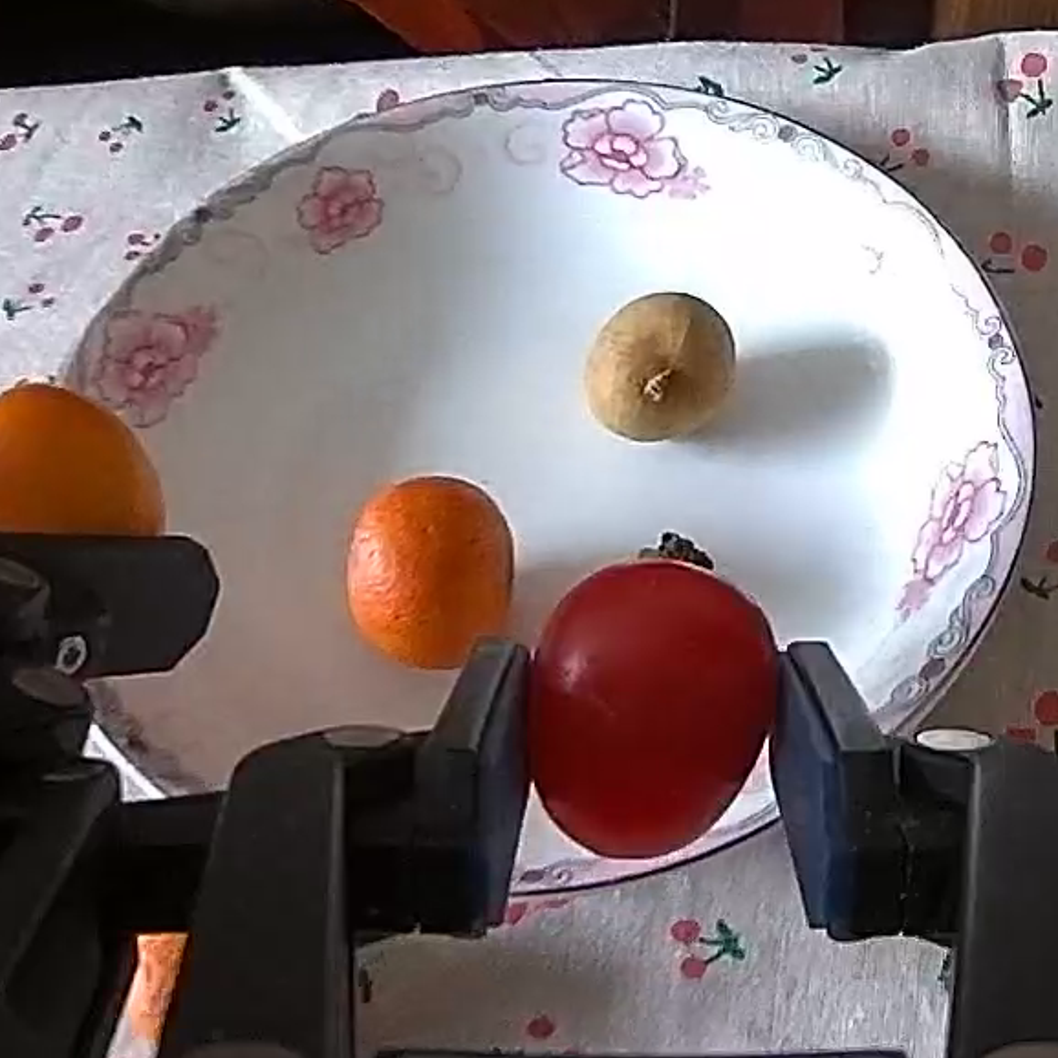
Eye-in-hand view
(1) In comparison with the red fruit @ (650, 705), is the plate @ (967, 367) positioned left or right in the photo?
Solution: right
(2) If the brown fruit @ (659, 367) were picked up and set down at the plate @ (967, 367), which way would it have moved across the image: left or right?
Solution: right
(3) quick depth q: does the plate @ (967, 367) need to go farther from the cam or closer to the cam to get to the red fruit @ (650, 705)?
Solution: closer
(4) Does the brown fruit @ (659, 367) have a width smaller than 5 centimetres? (Y/N)
Solution: Y
(5) Which way does the red fruit @ (650, 705) have to go in the picture to reach the brown fruit @ (659, 367)? Up or down?
Solution: up
(6) If a person carried the red fruit @ (650, 705) to the brown fruit @ (659, 367), would they be moving it farther from the camera or closer to the camera?
Solution: farther
(7) Toward the red fruit @ (650, 705) in the image: is the plate @ (967, 367) moved up or down?
Solution: down
